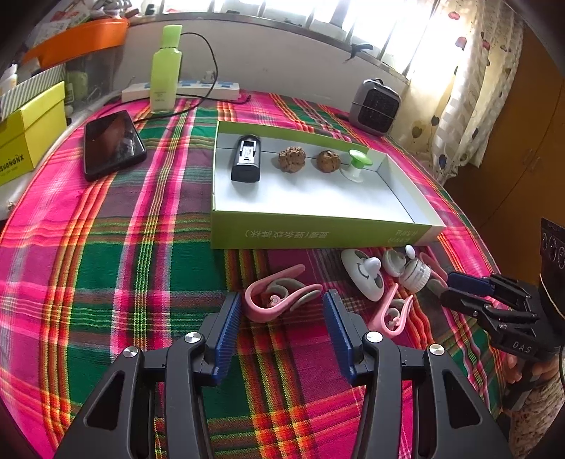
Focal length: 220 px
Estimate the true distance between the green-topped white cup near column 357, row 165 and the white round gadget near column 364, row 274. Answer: 163 mm
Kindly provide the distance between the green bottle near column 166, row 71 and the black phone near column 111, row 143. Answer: 151 mm
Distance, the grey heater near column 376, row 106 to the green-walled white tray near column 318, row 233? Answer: 447 mm
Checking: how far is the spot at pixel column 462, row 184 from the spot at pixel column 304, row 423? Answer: 1201 mm
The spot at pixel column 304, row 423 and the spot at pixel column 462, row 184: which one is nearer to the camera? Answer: the spot at pixel column 304, row 423
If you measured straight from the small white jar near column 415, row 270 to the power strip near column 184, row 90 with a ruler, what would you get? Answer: 469 mm
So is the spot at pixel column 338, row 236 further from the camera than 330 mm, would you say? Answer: no
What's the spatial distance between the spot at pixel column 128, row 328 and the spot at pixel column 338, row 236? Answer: 157 mm
